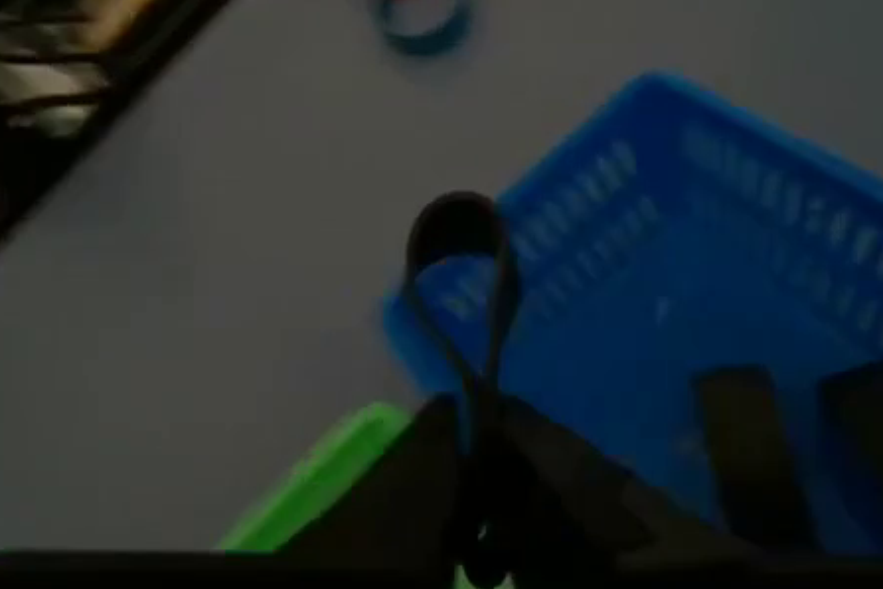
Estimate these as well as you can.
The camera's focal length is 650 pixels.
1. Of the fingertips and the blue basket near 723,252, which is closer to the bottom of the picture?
the fingertips
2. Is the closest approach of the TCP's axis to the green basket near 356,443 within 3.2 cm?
no
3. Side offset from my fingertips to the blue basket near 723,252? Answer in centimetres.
right by 8.8 cm
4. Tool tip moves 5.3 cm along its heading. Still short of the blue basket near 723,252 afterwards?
yes
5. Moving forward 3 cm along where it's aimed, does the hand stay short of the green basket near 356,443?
yes
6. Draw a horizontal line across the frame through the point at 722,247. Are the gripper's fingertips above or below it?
below
